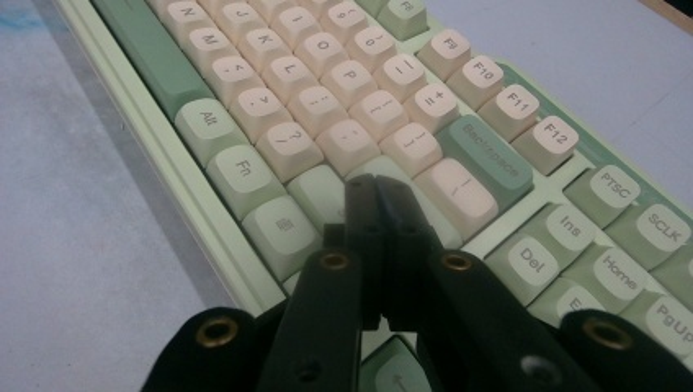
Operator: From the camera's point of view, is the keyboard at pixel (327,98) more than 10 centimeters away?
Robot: Yes.
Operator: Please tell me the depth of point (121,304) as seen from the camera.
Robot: I'd say 11 centimeters.
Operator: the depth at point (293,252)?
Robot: It's about 10 centimeters away.
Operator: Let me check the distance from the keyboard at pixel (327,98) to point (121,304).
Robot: About 10 centimeters.
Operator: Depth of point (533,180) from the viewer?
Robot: Maybe 13 centimeters.
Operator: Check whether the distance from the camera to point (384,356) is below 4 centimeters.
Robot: No.
